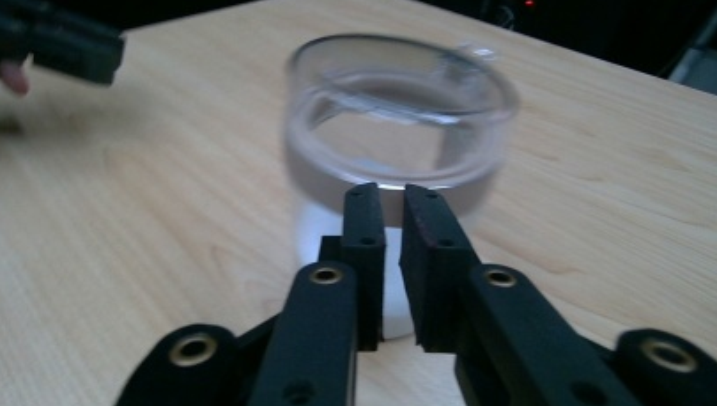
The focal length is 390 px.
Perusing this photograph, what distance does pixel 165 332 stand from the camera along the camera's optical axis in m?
0.169

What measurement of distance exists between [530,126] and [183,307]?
285 millimetres

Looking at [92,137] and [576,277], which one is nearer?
[576,277]

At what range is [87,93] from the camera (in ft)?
1.032

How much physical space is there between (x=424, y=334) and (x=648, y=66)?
5.836ft

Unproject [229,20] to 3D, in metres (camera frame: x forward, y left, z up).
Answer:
(0.453, 0.153, 0.216)

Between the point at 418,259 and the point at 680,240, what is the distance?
0.769ft

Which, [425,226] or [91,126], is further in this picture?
[91,126]

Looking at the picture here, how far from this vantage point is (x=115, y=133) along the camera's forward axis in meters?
0.276

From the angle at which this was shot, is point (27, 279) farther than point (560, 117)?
No

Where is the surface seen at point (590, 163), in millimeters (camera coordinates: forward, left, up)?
(282, -171, 29)

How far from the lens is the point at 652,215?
245mm

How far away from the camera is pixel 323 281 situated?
70 millimetres

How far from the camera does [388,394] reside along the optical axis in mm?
155

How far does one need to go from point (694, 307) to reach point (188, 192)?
28.5cm

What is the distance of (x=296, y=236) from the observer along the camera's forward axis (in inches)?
8.23

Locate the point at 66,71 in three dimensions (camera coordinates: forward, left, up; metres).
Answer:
(0.234, 0.179, 0.080)

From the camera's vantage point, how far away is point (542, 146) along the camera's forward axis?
296mm

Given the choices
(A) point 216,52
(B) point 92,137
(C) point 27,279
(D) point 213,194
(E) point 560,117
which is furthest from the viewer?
(A) point 216,52

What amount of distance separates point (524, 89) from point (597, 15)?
129.0cm

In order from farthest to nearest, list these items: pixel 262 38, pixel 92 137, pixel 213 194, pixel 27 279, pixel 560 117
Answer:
1. pixel 262 38
2. pixel 560 117
3. pixel 92 137
4. pixel 213 194
5. pixel 27 279

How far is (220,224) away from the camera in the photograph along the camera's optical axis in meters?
0.218

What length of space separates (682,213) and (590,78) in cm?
20.1
